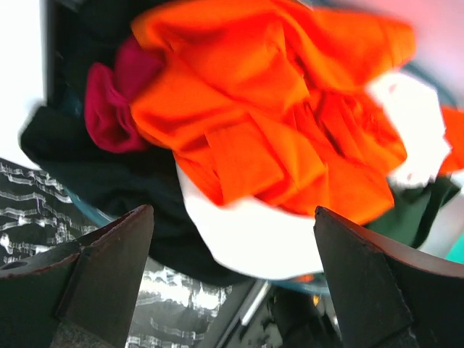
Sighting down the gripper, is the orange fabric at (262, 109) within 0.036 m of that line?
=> Yes
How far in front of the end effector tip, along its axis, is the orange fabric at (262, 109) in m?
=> 0.088
